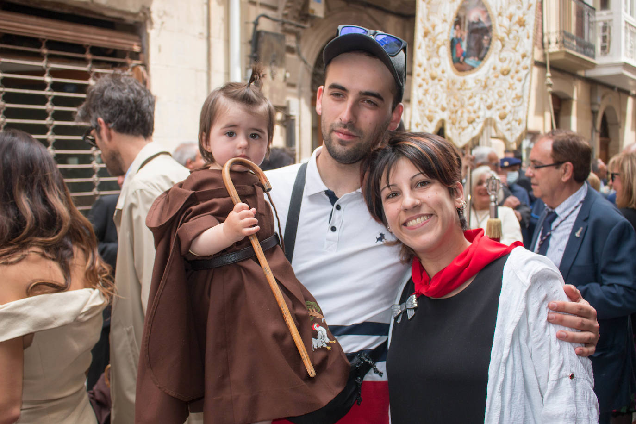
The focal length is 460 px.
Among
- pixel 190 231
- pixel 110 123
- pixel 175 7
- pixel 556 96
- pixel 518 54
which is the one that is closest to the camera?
pixel 190 231

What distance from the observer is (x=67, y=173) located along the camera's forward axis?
5777 mm

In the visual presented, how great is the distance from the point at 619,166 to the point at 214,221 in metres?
3.85

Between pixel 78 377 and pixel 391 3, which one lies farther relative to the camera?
pixel 391 3

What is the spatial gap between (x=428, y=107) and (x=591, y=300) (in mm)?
2125

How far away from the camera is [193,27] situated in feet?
20.6

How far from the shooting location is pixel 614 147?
16484mm

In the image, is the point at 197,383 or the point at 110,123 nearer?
the point at 197,383

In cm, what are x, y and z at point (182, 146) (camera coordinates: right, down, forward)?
(-150, -73, 506)

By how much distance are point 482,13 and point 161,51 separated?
13.4 feet

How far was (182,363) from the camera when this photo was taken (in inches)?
59.2

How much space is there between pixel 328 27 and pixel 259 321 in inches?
301

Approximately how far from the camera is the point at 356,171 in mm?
2002

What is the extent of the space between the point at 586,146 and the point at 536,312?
2416mm

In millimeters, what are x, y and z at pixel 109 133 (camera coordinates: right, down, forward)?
(-1236, -469, 2707)

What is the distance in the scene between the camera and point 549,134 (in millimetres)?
3465

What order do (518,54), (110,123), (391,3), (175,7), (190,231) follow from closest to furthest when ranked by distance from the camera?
1. (190,231)
2. (110,123)
3. (518,54)
4. (175,7)
5. (391,3)

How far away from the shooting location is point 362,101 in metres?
1.94

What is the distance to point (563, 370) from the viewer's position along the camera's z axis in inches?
53.0

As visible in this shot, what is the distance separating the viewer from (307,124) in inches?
316

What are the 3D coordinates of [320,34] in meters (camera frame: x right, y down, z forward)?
(0.04, -3.16, 8.09)

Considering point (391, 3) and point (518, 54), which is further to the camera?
point (391, 3)

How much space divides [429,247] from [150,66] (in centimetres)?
531
